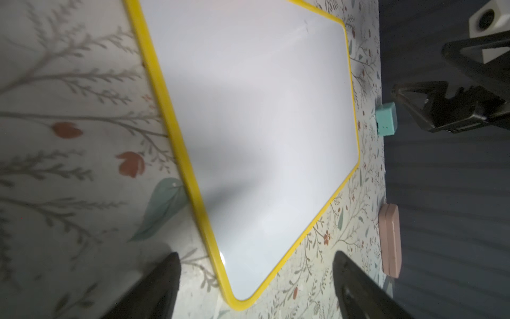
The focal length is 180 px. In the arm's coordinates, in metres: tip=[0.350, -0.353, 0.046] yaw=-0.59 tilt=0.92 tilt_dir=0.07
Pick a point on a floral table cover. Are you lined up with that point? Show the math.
Floral table cover: pixel (96, 214)
Where the gripper would land if lowered straight down: (220, 243)
Offset right in the picture ~ -0.062 m
Offset up in the picture ~ 0.028 m
Picture right, in the arm's axes = (cos(yaw), sin(yaw)) = (cos(-0.59), sin(-0.59)) = (0.831, -0.556)
Picture up, in the arm's axes = (-sin(yaw), cos(yaw)) = (0.556, 0.831)
Move = offset right * picture right + offset up * picture up = -0.062 * (0.831, -0.556) + 0.028 * (0.556, 0.831) = (-0.036, 0.058) m
Target = tip + move = (0.350, -0.353) + (-0.036, 0.058) = (0.314, -0.295) m
Distance to move = sqrt((-0.036)**2 + 0.058**2) = 0.068 m
Lined up (within 0.02 m)? 0.068 >= 0.02, so no
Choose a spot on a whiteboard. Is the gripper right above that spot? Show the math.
Whiteboard: pixel (252, 71)
Where the gripper would land if lowered straight down: (220, 243)
Offset right in the picture ~ 0.026 m
Offset up in the picture ~ 0.115 m
Picture right, in the arm's axes = (cos(yaw), sin(yaw)) = (cos(-0.59), sin(-0.59)) = (0.831, -0.556)
Picture up, in the arm's axes = (-sin(yaw), cos(yaw)) = (0.556, 0.831)
Move = offset right * picture right + offset up * picture up = 0.026 * (0.831, -0.556) + 0.115 * (0.556, 0.831) = (0.086, 0.081) m
Target = tip + move = (0.350, -0.353) + (0.086, 0.081) = (0.436, -0.272) m
Distance to move = sqrt(0.086**2 + 0.081**2) = 0.118 m
Lined up (within 0.02 m)? 0.118 >= 0.02, so no
